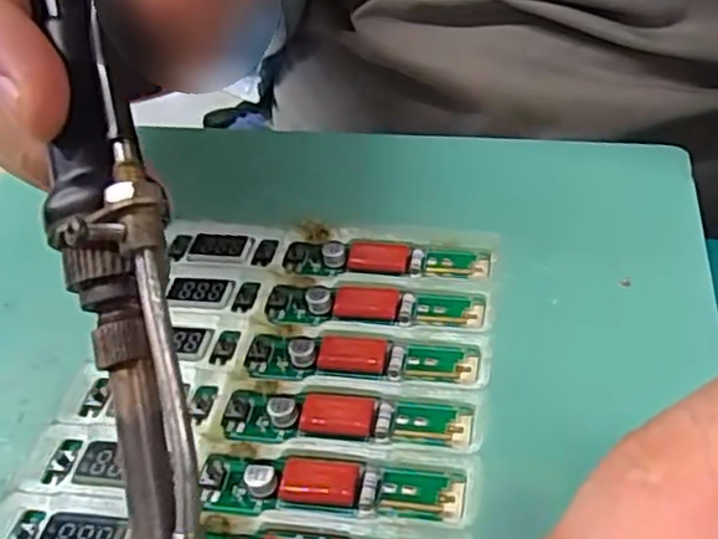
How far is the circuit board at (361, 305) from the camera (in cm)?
19.7
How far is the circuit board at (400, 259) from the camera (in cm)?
21.0
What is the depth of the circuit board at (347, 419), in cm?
17.2
